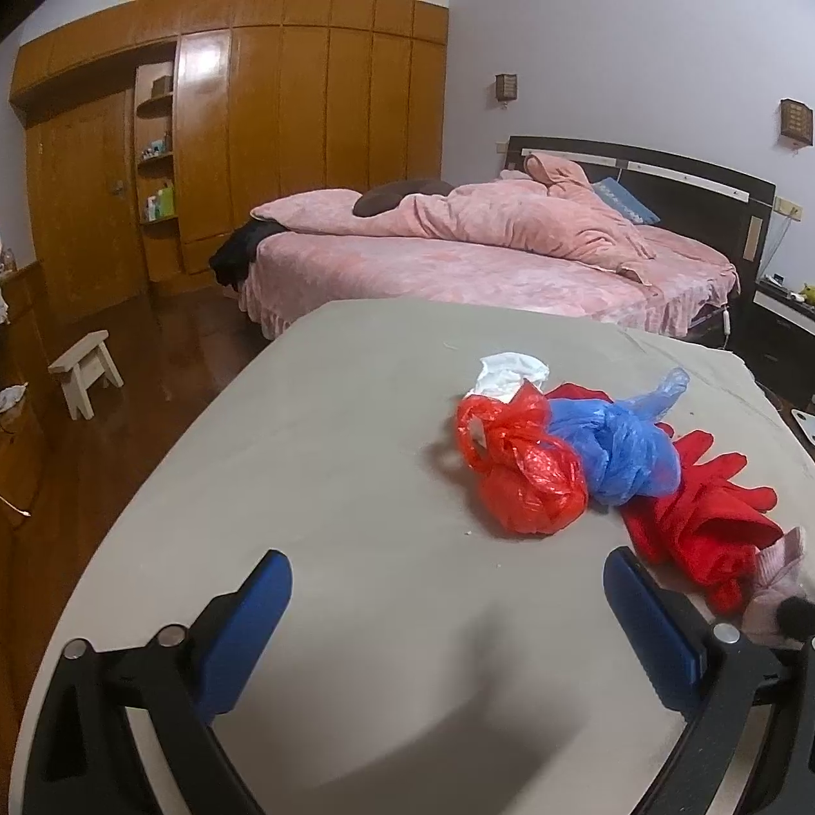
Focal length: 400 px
(1) What's the biggest dimension of the red plastic bag at (528, 477)? Round it.
Solution: around 0.08 m
(2) Estimate the distance that separates the pink bed at (486, 265) and the red plastic bag at (528, 477). Round it.
Solution: around 0.79 m
(3) Order the grey table at (332, 451) and the blue plastic bag at (625, 445) by distance to the camera: which is closest?
Solution: the blue plastic bag
(4) Tell me how far into the scene the pink bed at (486, 265) sits, measured from the camera. Round it.
Solution: around 0.86 m
(5) Say the depth of the red plastic bag at (528, 477). Round it.
Solution: around 0.19 m
